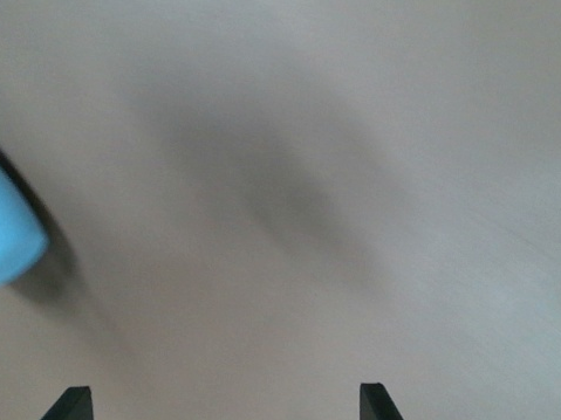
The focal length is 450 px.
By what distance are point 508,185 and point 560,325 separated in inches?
3.31

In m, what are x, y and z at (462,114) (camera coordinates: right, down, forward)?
(0.103, -0.054, 0.264)

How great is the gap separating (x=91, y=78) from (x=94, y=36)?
0.028 meters

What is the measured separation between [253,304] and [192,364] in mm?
62

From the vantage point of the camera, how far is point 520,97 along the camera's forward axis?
0.257m

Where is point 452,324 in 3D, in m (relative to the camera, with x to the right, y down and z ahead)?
(0.101, 0.068, 0.270)

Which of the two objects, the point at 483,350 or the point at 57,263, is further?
the point at 57,263

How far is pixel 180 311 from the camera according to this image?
0.304 m

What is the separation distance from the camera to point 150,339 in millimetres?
309

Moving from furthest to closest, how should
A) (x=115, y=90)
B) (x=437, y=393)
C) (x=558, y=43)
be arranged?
(x=115, y=90)
(x=437, y=393)
(x=558, y=43)

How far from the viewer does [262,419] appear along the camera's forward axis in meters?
0.296

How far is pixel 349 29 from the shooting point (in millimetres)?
274

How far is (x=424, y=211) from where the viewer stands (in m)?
0.270

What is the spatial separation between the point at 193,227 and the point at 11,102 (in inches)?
6.62

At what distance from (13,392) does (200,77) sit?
27.9 cm

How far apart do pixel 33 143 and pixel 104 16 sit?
4.08 inches

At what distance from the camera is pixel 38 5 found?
0.314 metres

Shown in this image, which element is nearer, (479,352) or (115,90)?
(479,352)

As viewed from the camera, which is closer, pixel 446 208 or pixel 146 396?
pixel 446 208

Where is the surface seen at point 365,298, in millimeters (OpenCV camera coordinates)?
(52, 55, 279)

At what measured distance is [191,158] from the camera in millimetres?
297

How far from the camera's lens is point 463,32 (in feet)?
0.859

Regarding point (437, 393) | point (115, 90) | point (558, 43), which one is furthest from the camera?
point (115, 90)
